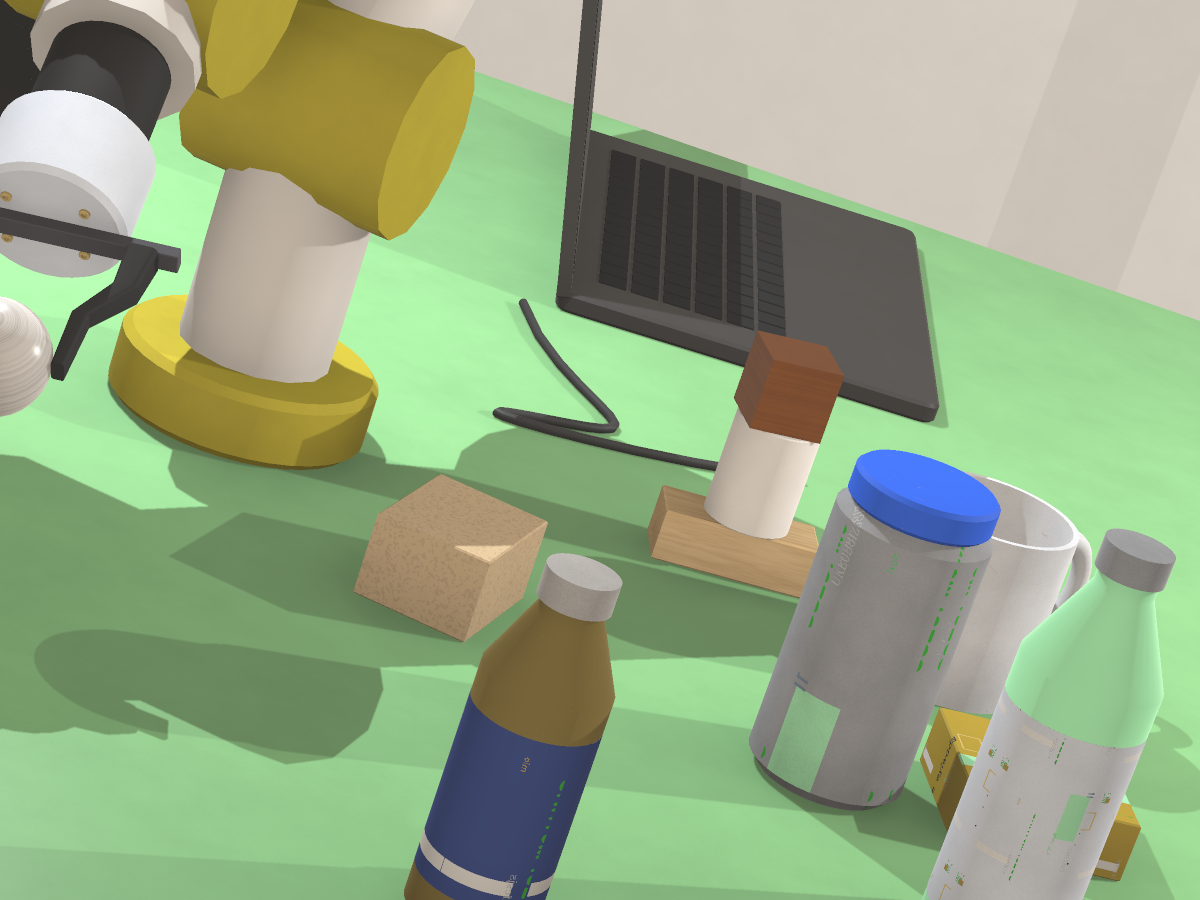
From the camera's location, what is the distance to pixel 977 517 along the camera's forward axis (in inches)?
68.13

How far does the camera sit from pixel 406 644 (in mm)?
1792

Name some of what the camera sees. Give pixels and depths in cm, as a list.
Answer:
- cube (788, 387): 194.1 cm
- laptop (736, 262): 241.0 cm

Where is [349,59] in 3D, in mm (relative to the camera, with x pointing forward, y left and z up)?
(1876, 116, 180)

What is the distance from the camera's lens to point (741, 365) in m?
2.277

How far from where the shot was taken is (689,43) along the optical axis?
5412 mm

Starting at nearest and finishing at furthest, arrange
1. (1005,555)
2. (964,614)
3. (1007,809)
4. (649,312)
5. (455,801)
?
(455,801) → (1007,809) → (964,614) → (1005,555) → (649,312)

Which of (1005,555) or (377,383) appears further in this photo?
(377,383)

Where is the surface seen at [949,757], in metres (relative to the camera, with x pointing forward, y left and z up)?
(1.808, -0.155, -0.137)

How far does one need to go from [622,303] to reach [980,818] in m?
0.676

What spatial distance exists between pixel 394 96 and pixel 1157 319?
88.2 cm

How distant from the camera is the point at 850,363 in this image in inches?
90.72

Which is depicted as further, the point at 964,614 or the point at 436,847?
the point at 964,614

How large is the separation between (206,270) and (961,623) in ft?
1.375

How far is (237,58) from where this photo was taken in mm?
1812

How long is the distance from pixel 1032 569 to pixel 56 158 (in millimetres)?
506

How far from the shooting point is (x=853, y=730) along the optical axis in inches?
69.06

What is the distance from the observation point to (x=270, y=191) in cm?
190.2
